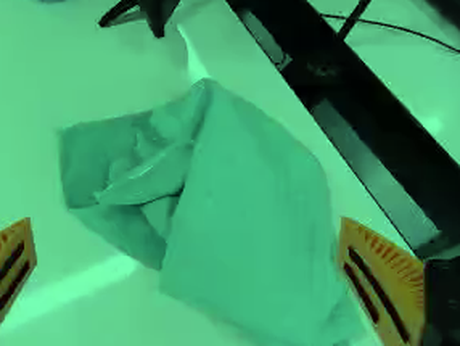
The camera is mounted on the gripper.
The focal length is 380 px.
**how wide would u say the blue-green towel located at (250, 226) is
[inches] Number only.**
7.1

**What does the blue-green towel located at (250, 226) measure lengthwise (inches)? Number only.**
11.4

